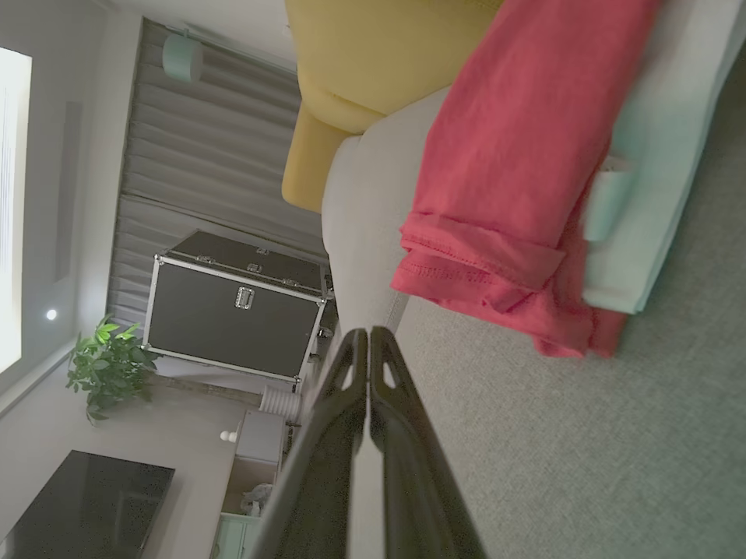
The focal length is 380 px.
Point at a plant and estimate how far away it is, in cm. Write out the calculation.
Pixel: (108, 363)
Opposite edges: (90, 336), (129, 401)
Span in the image = √((129 - 90)² + (401 - 336)²) = 76 px
Actual span ≈ 61.9 cm
Depth = focal length · actual span / span in the image = 380 · 61.9 / 76 = 309.5 cm
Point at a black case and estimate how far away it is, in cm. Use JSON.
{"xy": [231, 306], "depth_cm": 267.7}
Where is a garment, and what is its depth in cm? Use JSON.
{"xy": [529, 177], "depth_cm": 14.6}
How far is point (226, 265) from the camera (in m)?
2.709
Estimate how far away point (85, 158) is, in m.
3.158
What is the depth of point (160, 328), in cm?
267.2
